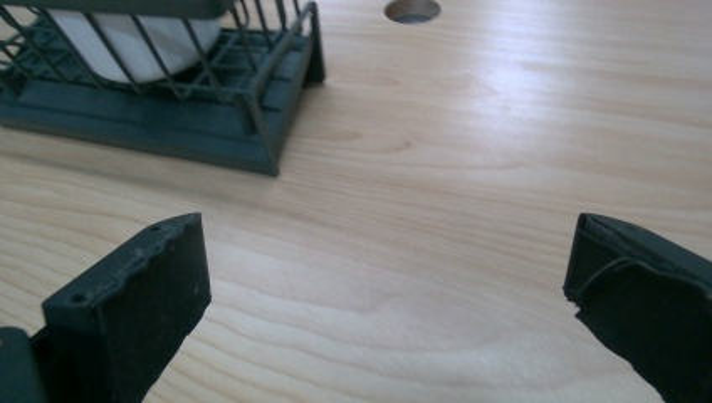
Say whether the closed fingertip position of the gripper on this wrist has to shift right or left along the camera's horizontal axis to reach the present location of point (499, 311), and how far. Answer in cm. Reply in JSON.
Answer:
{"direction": "right", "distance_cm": 5.5}

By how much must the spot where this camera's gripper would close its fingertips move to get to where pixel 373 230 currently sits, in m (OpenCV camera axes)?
(0.001, 0.009, 0.079)

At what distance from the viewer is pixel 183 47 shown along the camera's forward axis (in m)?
0.192

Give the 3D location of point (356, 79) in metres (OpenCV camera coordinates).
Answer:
(0.001, -0.089, 0.268)

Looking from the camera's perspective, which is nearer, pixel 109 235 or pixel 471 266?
pixel 471 266

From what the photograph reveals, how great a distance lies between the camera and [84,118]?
0.789 feet

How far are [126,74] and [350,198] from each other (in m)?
0.136

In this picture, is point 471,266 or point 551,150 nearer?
point 471,266

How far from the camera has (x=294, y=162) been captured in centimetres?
22.5

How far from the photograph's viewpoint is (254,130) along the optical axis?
0.214m

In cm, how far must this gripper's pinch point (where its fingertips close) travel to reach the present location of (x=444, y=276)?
7.6

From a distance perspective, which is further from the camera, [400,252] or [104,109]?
[104,109]

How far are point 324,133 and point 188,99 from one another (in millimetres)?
88

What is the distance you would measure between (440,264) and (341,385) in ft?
0.232

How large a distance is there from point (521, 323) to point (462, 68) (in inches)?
7.28

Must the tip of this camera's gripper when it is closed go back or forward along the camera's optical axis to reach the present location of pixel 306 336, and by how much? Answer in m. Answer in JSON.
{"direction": "forward", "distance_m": 0.050}

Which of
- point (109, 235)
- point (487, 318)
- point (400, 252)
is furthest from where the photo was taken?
point (109, 235)

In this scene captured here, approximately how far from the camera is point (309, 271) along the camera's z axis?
0.595ft

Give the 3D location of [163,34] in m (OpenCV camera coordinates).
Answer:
(-0.096, -0.084, 0.182)

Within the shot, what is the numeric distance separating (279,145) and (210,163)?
46 millimetres

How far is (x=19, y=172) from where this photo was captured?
24.1cm

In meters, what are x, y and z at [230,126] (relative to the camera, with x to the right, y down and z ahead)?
(-0.074, -0.045, 0.218)

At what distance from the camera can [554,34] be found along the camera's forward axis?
0.918 ft

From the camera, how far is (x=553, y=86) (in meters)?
0.245

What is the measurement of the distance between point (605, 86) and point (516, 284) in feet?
0.537

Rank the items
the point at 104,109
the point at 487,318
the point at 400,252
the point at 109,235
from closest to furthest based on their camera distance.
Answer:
the point at 487,318
the point at 400,252
the point at 109,235
the point at 104,109

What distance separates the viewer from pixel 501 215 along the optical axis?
19.0cm
